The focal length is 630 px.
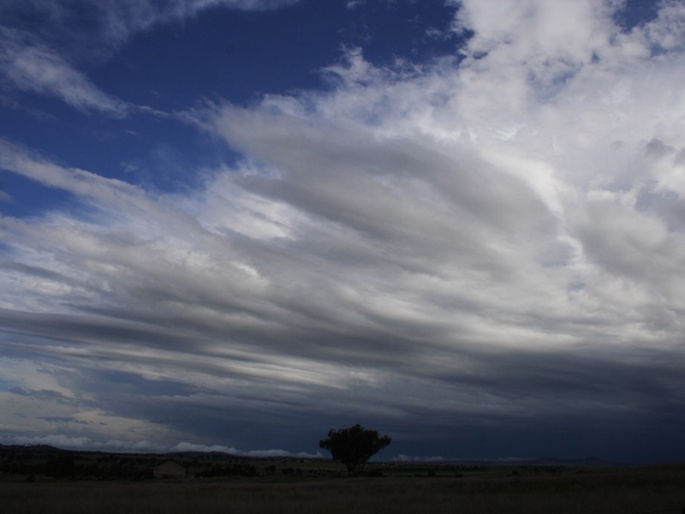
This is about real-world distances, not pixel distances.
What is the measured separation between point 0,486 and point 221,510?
1127 inches

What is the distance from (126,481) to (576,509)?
164 ft

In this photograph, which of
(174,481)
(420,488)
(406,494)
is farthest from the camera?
(174,481)

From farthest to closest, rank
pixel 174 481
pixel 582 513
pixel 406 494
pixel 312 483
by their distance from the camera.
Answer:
pixel 174 481, pixel 312 483, pixel 406 494, pixel 582 513

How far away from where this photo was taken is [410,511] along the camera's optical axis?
25778 mm

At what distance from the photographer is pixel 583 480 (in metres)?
42.4

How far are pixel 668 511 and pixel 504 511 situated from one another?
22.3 feet

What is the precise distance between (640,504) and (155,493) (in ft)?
89.7

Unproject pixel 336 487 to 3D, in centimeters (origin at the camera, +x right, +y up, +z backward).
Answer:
(-46, -1738, -4695)

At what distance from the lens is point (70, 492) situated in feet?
124

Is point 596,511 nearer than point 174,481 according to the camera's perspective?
Yes

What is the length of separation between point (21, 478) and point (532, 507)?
65113 millimetres

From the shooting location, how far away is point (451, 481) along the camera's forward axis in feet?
162

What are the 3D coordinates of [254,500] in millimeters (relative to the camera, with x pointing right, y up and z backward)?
(-4613, -12883, -33094)

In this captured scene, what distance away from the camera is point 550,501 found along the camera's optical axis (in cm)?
2850

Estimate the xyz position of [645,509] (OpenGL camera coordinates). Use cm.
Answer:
(1242, -1038, -2531)

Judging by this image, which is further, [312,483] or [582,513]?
[312,483]

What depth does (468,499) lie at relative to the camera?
32.3 metres

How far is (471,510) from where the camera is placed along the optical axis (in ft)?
82.2

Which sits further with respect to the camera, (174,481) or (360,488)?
(174,481)

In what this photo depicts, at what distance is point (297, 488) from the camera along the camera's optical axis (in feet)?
151

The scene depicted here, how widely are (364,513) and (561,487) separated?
68.8ft

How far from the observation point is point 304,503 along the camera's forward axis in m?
30.4
